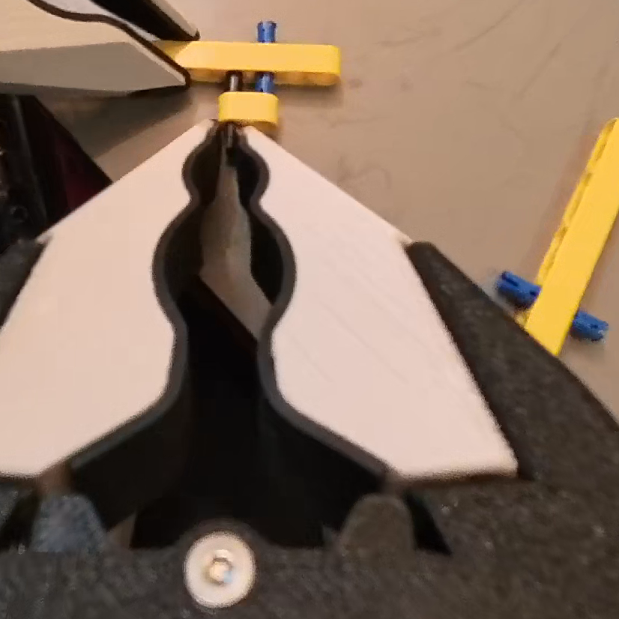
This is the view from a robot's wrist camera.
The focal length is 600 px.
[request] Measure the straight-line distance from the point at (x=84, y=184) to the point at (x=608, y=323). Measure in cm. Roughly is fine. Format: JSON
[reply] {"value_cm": 18}
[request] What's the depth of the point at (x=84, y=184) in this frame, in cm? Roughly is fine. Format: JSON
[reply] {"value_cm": 23}
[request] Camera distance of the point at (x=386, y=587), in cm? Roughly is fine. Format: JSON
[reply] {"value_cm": 6}
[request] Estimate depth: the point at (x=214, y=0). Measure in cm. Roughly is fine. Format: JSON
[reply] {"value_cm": 15}
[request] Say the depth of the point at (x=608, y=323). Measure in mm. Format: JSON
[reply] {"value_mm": 152}
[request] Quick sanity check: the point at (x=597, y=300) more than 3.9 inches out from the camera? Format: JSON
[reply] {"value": true}
